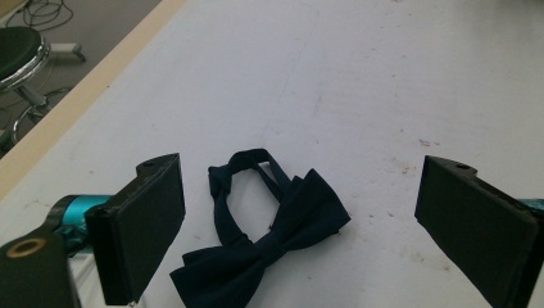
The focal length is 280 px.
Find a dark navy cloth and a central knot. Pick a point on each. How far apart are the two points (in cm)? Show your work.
Dark navy cloth: at (218, 279), depth ≈ 17.3 cm
Central knot: at (268, 247), depth ≈ 18.0 cm
Offset in the image plane ≈ 3.6 cm
Depth offset = 18.0 - 17.3 = 0.7 cm
Distance = √(offset in the image plane² + depth offset²) = √(3.6² + 0.7²) = 3.7 cm
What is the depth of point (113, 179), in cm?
25.3
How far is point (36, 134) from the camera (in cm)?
32.5
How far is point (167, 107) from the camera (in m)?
0.294
